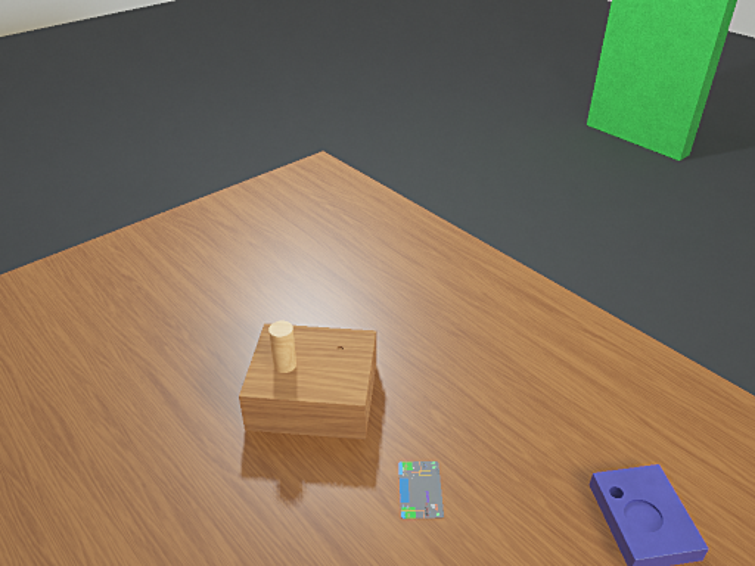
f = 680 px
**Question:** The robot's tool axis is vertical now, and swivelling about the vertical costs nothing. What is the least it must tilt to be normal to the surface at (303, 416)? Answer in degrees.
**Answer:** about 90 deg

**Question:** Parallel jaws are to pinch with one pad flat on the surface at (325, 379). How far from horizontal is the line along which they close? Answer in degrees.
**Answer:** about 90 deg

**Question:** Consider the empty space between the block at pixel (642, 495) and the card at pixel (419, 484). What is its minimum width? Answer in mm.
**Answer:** about 195 mm

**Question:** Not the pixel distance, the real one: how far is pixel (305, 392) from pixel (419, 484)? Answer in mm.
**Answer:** about 194 mm

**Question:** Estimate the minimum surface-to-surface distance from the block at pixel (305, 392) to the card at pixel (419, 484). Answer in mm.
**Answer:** about 61 mm

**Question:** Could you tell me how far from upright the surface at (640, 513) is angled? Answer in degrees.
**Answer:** about 90 deg

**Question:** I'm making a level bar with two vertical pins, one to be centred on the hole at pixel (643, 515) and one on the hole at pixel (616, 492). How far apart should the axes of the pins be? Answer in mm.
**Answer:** about 41 mm

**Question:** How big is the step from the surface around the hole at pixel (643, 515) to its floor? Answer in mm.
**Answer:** about 4 mm

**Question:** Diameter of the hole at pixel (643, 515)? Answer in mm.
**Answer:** about 46 mm

